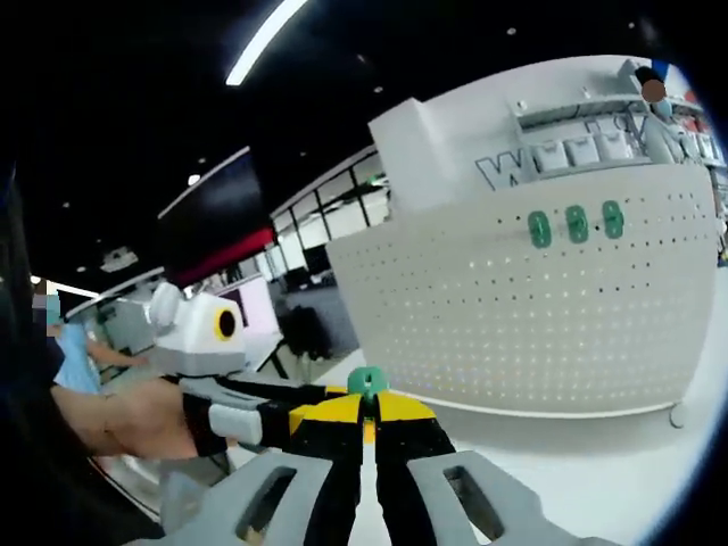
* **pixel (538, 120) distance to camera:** 1402 mm
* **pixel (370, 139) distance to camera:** 3244 mm
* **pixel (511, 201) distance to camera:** 244 mm
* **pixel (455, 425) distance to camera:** 361 mm
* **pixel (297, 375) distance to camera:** 2432 mm
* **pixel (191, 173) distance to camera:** 2165 mm
